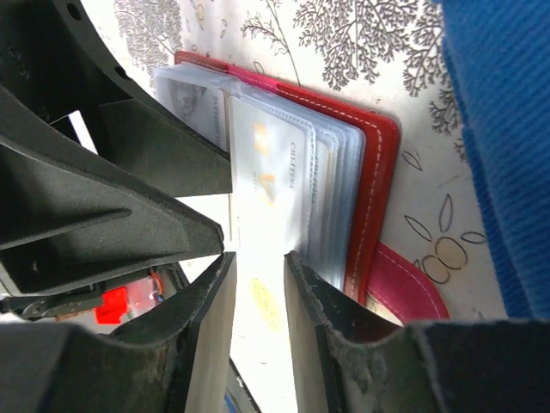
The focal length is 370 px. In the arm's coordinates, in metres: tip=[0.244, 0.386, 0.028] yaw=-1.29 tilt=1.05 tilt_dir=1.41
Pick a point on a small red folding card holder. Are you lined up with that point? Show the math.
Small red folding card holder: pixel (378, 126)
Spot straight below the gripper: (307, 238)
Gap right in the picture ≈ 0.032 m
Gap up in the picture ≈ 0.056 m
Picture right, in the arm's axes = (cos(yaw), sin(yaw)) = (cos(-1.29), sin(-1.29)) = (0.277, -0.961)
Picture up, in the arm's axes = (-sin(yaw), cos(yaw)) = (0.961, 0.277)
Move = gap right × picture right + gap up × picture up = 0.032 × (0.277, -0.961) + 0.056 × (0.961, 0.277) = (0.063, -0.015) m
Goal = tip + move = (0.244, 0.386) + (0.063, -0.015) = (0.307, 0.371) m
Distance to move = √(0.063² + (-0.015)²) = 0.065 m
Lined up (within 0.02 m)? 0.065 ≥ 0.02, so no
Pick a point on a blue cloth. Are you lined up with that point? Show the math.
Blue cloth: pixel (533, 51)
Spot straight below the gripper: (307, 238)
Gap right in the picture ≈ 0.080 m
Gap up in the picture ≈ 0.083 m
Picture right, in the arm's axes = (cos(yaw), sin(yaw)) = (cos(-1.29), sin(-1.29)) = (0.277, -0.961)
Picture up, in the arm's axes = (-sin(yaw), cos(yaw)) = (0.961, 0.277)
Move = gap right × picture right + gap up × picture up = 0.080 × (0.277, -0.961) + 0.083 × (0.961, 0.277) = (0.102, -0.054) m
Goal = tip + move = (0.244, 0.386) + (0.102, -0.054) = (0.346, 0.332) m
Distance to move = √(0.102² + (-0.054)²) = 0.115 m
Lined up (within 0.02 m)? 0.115 ≥ 0.02, so no
